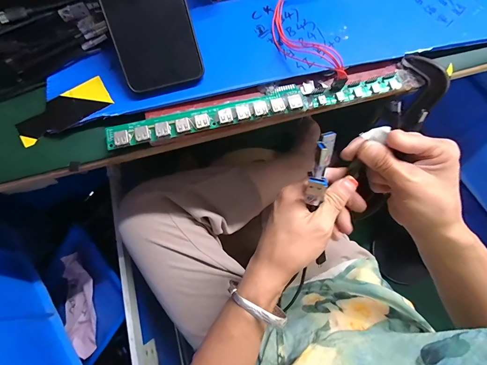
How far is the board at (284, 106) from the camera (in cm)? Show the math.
Endpoints: (105, 136), (419, 76)
Actual span ≈ 33.0 cm
Apparent span = √((419 − 105)² + (136 − 76)²) = 320 px
Focal length ≈ 260 px
Distance = focal length × actual span ÷ apparent span = 260 × 33.0 ÷ 320 = 26.8 cm
